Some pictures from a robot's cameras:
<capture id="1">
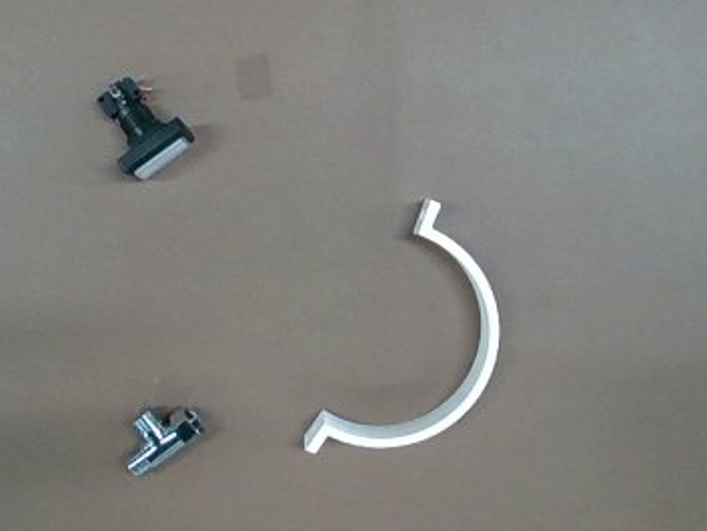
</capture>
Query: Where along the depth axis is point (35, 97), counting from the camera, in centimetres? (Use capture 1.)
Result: 51.7
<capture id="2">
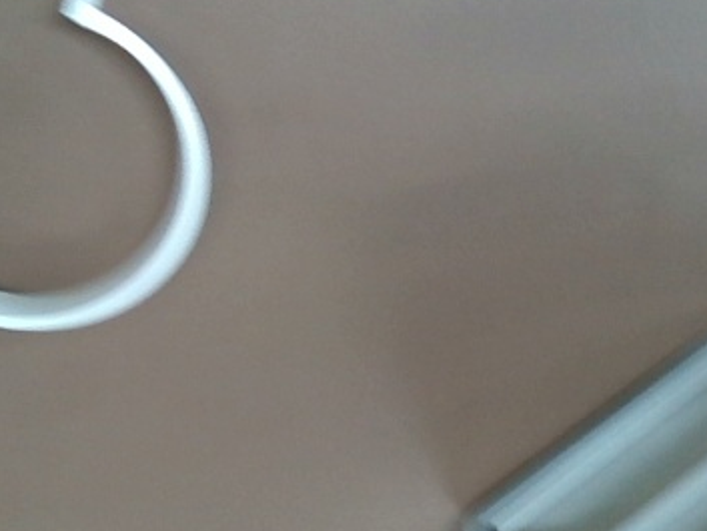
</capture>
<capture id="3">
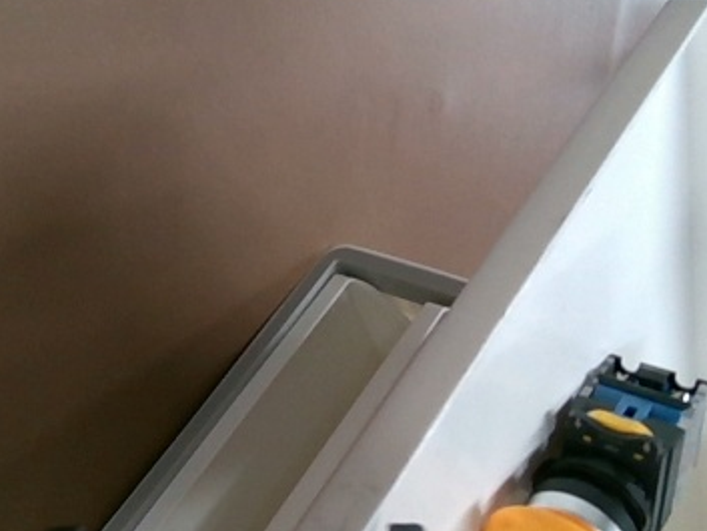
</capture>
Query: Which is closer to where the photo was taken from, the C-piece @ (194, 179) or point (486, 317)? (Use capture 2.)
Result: C-piece @ (194, 179)
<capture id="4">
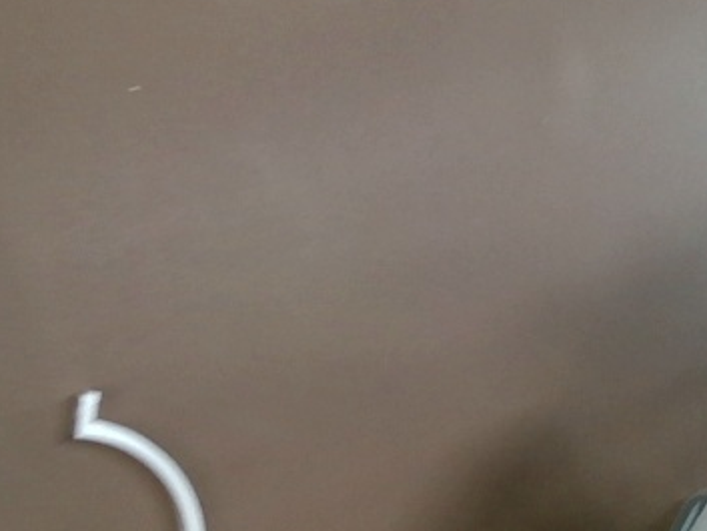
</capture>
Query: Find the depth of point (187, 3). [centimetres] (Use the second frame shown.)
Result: 37.0
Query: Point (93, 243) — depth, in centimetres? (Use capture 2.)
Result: 39.5
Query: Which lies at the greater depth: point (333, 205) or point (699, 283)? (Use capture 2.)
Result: point (699, 283)
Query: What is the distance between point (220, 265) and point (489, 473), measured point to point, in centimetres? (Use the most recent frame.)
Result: 25.5
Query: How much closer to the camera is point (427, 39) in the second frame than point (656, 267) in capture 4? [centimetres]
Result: 25.3
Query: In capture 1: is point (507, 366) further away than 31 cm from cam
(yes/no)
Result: Yes.
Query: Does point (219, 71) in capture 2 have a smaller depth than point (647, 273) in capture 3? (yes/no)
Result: No.
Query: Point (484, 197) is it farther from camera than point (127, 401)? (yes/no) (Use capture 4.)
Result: Yes.
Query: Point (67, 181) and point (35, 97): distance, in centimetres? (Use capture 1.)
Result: 6.1
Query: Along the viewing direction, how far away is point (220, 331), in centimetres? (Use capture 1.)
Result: 54.6
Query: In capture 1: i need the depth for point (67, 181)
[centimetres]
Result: 52.5
